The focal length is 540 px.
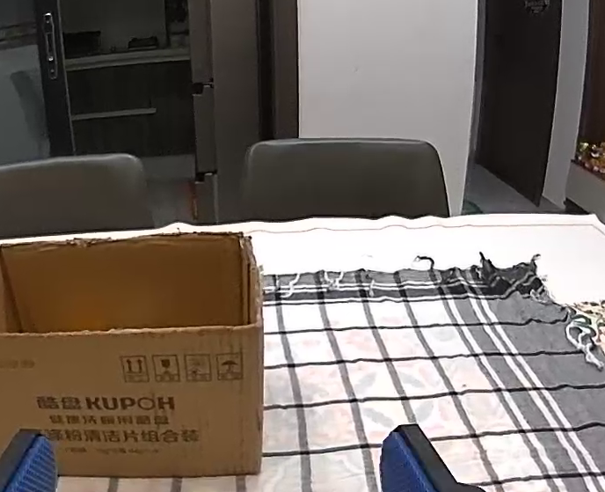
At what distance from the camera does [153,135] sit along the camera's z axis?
11.368ft

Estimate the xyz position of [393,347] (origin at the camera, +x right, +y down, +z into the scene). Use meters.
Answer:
(0.100, 0.108, 0.578)

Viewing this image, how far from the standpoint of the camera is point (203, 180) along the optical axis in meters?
1.96

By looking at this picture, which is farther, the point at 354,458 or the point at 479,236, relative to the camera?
the point at 479,236

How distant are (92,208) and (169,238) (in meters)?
0.44

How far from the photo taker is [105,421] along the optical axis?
0.36m

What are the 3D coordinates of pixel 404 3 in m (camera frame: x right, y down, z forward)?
(0.335, -0.744, 1.537)

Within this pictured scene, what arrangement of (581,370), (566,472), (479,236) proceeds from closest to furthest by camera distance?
(566,472) → (581,370) → (479,236)

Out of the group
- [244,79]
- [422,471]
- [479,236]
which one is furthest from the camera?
[244,79]

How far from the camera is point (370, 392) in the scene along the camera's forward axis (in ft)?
1.67

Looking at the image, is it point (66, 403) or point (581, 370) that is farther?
point (581, 370)

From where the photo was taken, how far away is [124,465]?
1.258ft

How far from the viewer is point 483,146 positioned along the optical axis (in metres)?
3.82

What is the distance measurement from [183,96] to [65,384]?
130.46 inches

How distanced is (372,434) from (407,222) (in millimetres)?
497

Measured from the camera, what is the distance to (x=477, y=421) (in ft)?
1.55

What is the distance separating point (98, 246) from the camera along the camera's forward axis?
0.45 m

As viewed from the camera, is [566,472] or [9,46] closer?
[566,472]

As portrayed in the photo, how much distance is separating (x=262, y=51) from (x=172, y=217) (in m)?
1.24

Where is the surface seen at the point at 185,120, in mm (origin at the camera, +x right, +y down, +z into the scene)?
(-749, -839, 3461)

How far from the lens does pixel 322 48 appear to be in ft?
5.12

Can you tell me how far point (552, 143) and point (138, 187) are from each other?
2805 mm

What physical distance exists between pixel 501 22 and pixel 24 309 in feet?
12.38
